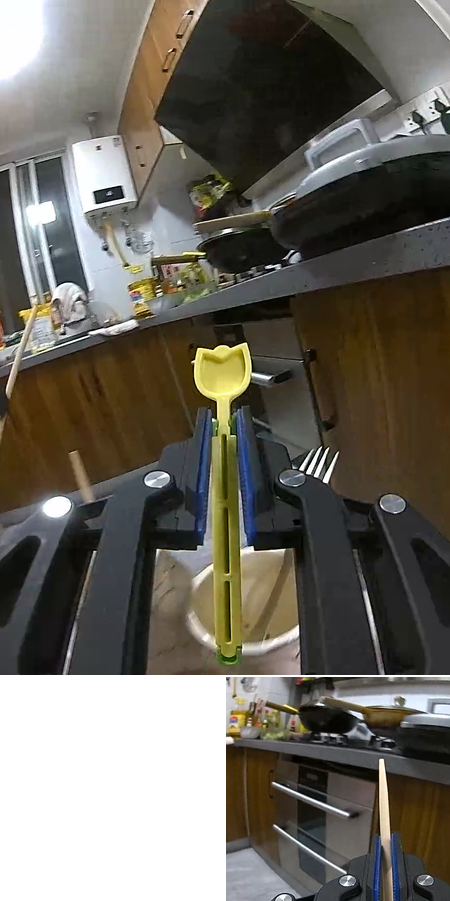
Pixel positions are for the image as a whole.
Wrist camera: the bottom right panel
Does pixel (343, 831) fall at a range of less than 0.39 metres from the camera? No
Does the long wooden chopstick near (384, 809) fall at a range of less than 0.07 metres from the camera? No
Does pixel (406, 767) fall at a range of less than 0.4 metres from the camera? No
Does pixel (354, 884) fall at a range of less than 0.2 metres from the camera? Yes
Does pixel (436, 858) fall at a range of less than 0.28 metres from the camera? No
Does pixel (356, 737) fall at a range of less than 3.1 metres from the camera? Yes
